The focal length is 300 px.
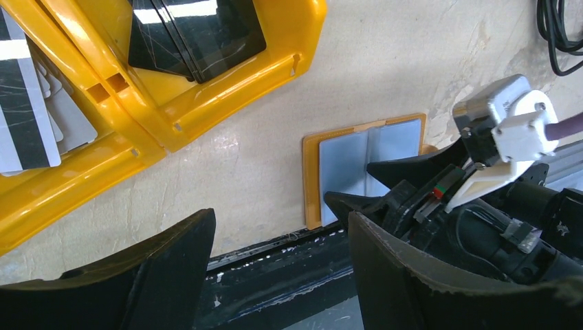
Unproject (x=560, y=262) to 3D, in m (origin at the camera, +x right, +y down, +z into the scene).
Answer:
(0.165, 0.059, 0.182)

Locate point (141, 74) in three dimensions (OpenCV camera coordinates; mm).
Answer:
(-104, -63, 198)

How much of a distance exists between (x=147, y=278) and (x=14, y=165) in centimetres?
15.4

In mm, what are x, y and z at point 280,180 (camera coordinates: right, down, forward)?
(-15, 12, 286)

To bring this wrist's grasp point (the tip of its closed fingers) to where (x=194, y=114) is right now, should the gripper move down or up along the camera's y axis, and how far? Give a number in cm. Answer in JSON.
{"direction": "up", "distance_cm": 5.7}

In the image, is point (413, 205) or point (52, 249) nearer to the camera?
point (413, 205)

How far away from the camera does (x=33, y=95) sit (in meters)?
0.16

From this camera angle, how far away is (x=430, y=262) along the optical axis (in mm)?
84

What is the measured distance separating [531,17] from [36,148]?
525mm

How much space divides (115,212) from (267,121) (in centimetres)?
14.1

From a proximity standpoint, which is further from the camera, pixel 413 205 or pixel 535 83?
pixel 535 83

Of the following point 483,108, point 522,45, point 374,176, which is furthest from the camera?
point 522,45

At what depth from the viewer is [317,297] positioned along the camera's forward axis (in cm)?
35.8

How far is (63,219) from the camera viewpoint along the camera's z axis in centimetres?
21.3

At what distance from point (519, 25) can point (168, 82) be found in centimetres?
41.9

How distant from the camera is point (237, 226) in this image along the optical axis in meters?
0.28

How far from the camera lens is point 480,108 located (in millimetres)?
160

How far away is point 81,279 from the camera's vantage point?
64mm

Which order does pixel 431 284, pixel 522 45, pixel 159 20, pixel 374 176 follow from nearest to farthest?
pixel 431 284
pixel 159 20
pixel 374 176
pixel 522 45

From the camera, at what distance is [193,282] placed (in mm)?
115

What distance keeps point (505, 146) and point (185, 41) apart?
0.671ft

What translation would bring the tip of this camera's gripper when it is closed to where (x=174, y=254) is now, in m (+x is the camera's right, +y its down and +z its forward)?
(-0.032, 0.004, -0.052)

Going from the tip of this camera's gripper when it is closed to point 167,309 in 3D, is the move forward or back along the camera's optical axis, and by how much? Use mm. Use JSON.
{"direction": "back", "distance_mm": 56}

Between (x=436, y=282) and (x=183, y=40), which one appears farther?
(x=183, y=40)

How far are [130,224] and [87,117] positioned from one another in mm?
92

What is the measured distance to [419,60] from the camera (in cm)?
31.2

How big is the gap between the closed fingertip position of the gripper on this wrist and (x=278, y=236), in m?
0.17
